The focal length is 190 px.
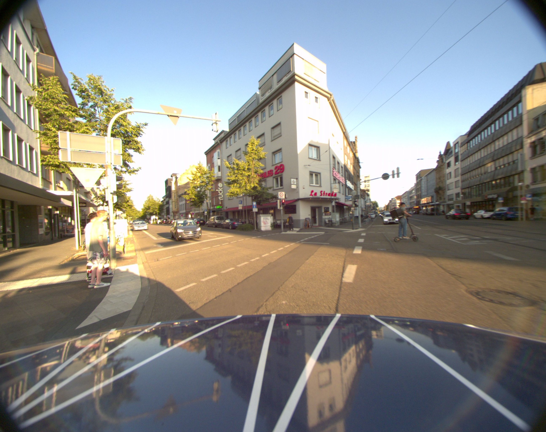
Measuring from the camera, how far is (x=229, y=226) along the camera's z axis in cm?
2386

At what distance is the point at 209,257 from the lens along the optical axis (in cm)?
808

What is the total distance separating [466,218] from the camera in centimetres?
2872

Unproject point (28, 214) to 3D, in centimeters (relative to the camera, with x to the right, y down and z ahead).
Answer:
(-1710, -27, 1334)

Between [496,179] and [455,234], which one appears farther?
[496,179]

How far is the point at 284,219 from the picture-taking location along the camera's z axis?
889 inches

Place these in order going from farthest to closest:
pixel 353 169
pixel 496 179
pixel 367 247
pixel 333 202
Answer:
pixel 353 169
pixel 496 179
pixel 333 202
pixel 367 247

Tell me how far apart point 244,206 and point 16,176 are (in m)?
18.2

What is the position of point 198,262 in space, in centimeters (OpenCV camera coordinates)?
(-290, 168, 733)

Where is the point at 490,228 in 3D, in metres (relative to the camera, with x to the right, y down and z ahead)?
(16.58, 0.79, 14.66)

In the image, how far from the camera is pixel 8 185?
270 inches

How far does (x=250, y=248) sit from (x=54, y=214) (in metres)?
19.7

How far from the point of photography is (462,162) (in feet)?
154

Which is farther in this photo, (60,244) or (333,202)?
(333,202)

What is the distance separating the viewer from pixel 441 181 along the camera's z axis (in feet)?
209

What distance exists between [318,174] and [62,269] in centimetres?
2155

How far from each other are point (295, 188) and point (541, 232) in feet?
55.0

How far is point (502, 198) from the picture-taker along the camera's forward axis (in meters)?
28.6

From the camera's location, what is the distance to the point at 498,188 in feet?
107

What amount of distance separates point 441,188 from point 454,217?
41786 millimetres

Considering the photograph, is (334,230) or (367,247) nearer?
(367,247)

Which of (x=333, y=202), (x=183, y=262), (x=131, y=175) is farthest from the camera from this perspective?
(x=333, y=202)

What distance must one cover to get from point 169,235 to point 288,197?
12828 mm
